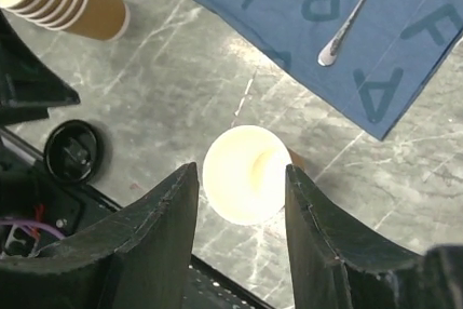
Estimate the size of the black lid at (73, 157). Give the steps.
Real size ≈ 8.4 cm
Opposite edges: (73, 120), (73, 183)
Size in pixels = 183 - 120 = 63 px
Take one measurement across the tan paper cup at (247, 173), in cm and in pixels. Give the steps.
Real size ≈ 8.9 cm
Opposite edges: (226, 220), (268, 131)
Size in pixels = sqrt((268 - 226)^2 + (220 - 131)^2) = 98 px
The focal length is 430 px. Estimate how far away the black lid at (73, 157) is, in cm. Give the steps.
Depth = focal length * real size / size in pixels = 430 * 8.4 / 63 = 57.3 cm
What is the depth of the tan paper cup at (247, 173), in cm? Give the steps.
Depth = focal length * real size / size in pixels = 430 * 8.9 / 98 = 39.1 cm
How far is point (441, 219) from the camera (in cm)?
39.7
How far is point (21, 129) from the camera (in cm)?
63.2
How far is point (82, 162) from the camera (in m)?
0.57
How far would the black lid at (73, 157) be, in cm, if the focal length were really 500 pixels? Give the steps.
Depth = focal length * real size / size in pixels = 500 * 8.4 / 63 = 66.7 cm
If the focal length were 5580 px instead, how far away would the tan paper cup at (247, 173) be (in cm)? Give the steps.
Depth = focal length * real size / size in pixels = 5580 * 8.9 / 98 = 506.8 cm
